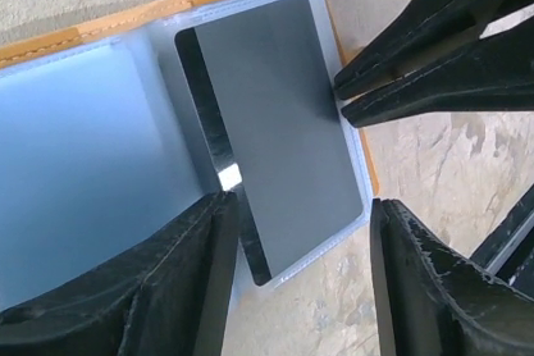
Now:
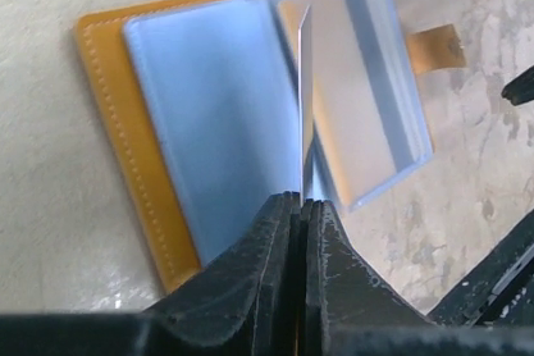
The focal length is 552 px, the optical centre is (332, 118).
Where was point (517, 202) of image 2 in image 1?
[478, 225]
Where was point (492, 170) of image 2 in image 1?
[450, 195]
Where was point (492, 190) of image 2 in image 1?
[449, 217]
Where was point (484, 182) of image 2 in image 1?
[440, 211]
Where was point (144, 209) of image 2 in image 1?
out of view
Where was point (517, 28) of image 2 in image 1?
hidden
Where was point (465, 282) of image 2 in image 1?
hidden
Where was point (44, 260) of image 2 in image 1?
out of view
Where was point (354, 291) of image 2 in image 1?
on the gripper
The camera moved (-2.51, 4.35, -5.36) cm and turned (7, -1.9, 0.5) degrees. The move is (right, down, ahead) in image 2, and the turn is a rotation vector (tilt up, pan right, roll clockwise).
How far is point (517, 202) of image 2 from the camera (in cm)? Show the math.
Match in image 1: (478, 225)
Lens distortion: small
With the camera's turn undone = (478, 225) rotated by (-7, 1.9, -0.5) degrees = (504, 297)
Shift in y = 297 - 202 = 95 px
Pixels from centre = 297 - 118 = 179 px
Depth = (focal length * move down - pixels from centre * move ahead) / shift = (552 * 4.35 - 179 * (-5.36)) / 95 = (2401.2 - (-959.44)) / 95 = 3360.64 / 95 = 35.4 cm
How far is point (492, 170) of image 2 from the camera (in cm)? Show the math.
Match in image 1: (450, 195)
Lens distortion: small
With the camera's turn undone = (450, 195) rotated by (-7, 1.9, -0.5) degrees = (474, 265)
Shift in y = 265 - 170 = 95 px
Pixels from centre = 265 - 118 = 147 px
Depth = (focal length * move down - pixels from centre * move ahead) / shift = (552 * 4.35 - 147 * (-5.36)) / 95 = (2401.2 - (-787.92)) / 95 = 3189.12 / 95 = 33.6 cm
